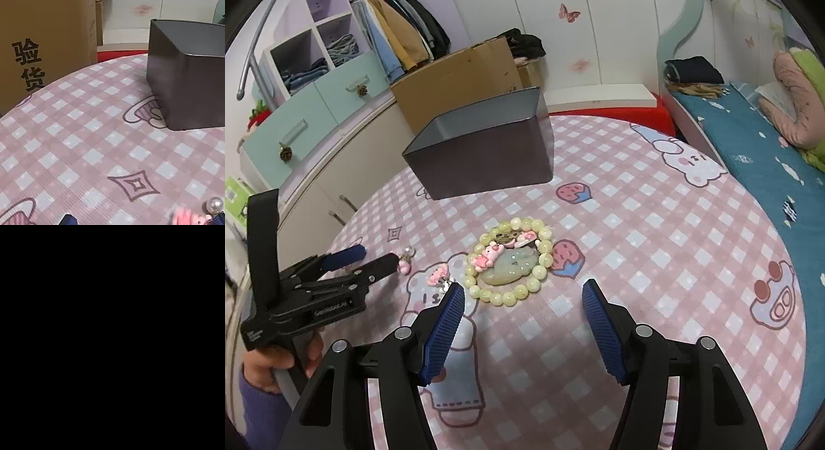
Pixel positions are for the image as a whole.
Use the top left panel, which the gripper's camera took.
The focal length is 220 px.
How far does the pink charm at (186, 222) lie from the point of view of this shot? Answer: About 11.1 cm.
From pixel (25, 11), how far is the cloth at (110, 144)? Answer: About 69.2 cm.
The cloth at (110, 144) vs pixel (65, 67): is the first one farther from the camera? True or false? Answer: False.
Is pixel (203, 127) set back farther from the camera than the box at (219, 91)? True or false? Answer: True.
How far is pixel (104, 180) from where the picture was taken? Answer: About 14.0 cm.
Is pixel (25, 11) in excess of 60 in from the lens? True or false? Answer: False.
